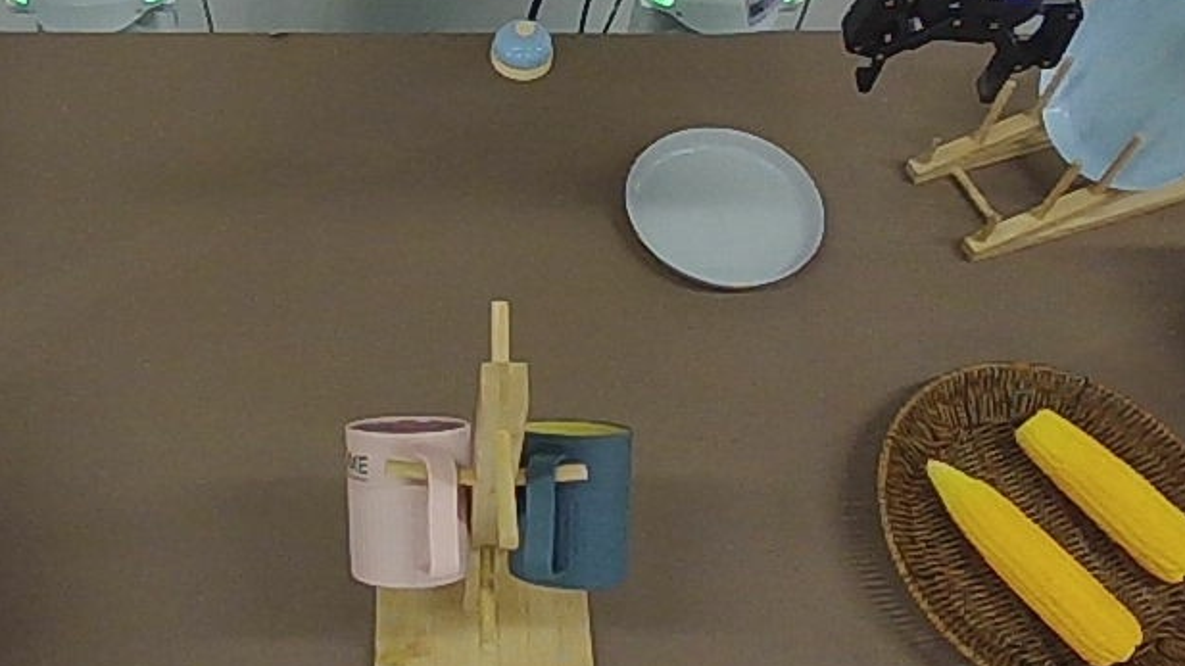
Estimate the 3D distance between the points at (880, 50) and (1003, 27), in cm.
8.1
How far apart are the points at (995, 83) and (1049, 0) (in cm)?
7.6
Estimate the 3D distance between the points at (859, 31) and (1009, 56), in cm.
10.7
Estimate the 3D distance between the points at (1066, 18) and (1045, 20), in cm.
1.7
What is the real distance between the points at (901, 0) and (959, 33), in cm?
5.1
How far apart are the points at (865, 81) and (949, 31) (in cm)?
7.5
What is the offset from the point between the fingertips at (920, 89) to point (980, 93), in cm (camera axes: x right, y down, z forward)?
4.2, 0.4, -0.6
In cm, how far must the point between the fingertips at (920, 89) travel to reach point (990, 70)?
4.9
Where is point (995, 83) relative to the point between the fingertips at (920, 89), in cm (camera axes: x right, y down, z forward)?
4.4, -0.1, -2.7
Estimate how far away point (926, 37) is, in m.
0.826
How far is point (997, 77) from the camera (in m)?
0.863
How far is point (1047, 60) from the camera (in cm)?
84.1
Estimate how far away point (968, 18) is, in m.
0.814
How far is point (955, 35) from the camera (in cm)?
83.0
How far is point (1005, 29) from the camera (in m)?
0.813
